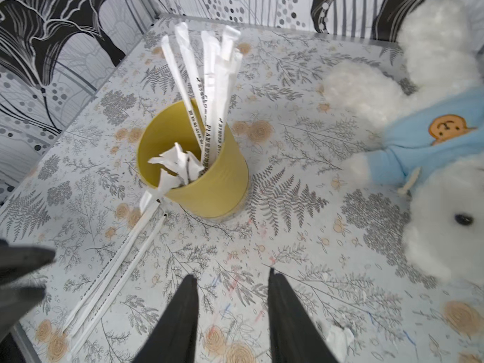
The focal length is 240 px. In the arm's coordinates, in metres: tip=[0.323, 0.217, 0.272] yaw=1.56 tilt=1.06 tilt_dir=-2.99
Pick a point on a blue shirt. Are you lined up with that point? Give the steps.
Blue shirt: at (456, 128)
Spot straight below the gripper: (289, 307)
Error right in the image ≈ 0.198 m
Error up in the image ≈ 0.147 m
Image right, in the arm's axes = (cos(yaw), sin(yaw)) = (cos(1.56), sin(1.56)) = (0.011, 1.000)
Image up, in the arm's axes = (-sin(yaw), cos(yaw)) = (-1.000, 0.011)
Move = error right * image right + error up * image up = 0.198 * (0.011, 1.000) + 0.147 * (-1.000, 0.011) = (-0.145, 0.200) m
New position = tip + move = (0.323, 0.217) + (-0.145, 0.200) = (0.178, 0.417) m
Distance to move = sqrt((-0.145)^2 + 0.200^2) = 0.247 m
Lined up (within 0.02 m)? 0.247 >= 0.02, so no
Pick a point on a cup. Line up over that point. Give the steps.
Cup: at (212, 196)
Spot straight below the gripper: (289, 307)
Error right in the image ≈ -0.068 m
Error up in the image ≈ 0.100 m
Image right, in the arm's axes = (cos(yaw), sin(yaw)) = (cos(1.56), sin(1.56)) = (0.011, 1.000)
Image up, in the arm's axes = (-sin(yaw), cos(yaw)) = (-1.000, 0.011)
Move = error right * image right + error up * image up = -0.068 * (0.011, 1.000) + 0.100 * (-1.000, 0.011) = (-0.101, -0.067) m
New position = tip + move = (0.323, 0.217) + (-0.101, -0.067) = (0.222, 0.150) m
Distance to move = sqrt((-0.101)^2 + (-0.067)^2) = 0.121 m
Lined up to begin with (within 0.02 m)? 0.121 >= 0.02, so no
